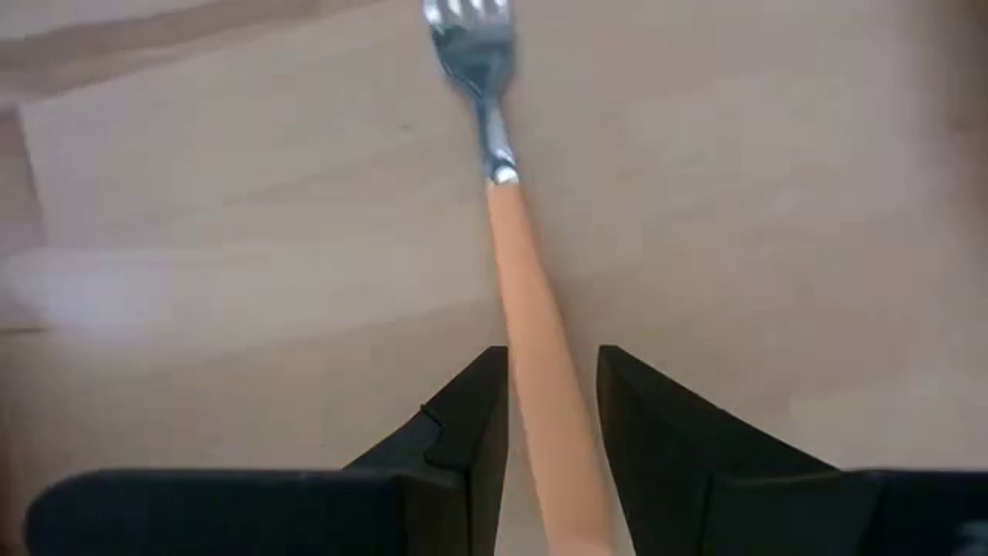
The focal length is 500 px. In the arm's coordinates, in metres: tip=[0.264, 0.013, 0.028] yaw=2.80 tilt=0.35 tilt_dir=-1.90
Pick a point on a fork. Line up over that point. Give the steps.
Fork: pixel (517, 294)
Where the gripper would land: (532, 345)
Error right in the picture: about -0.004 m
Error up in the picture: about 0.015 m
Picture right, in the arm's axes = (cos(yaw), sin(yaw)) = (cos(2.80), sin(2.80)) = (-0.942, 0.335)
Picture up, in the arm's axes = (-sin(yaw), cos(yaw)) = (-0.335, -0.942)
Move = error right * picture right + error up * picture up = -0.004 * (-0.942, 0.335) + 0.015 * (-0.335, -0.942) = (-0.001, -0.015) m
Target = tip + move = (0.264, 0.013) + (-0.001, -0.015) = (0.263, -0.002) m
Length of the move = sqrt((-0.001)^2 + (-0.015)^2) = 0.015 m
Already lined up (within 0.02 m)? 0.015 < 0.02, so yes
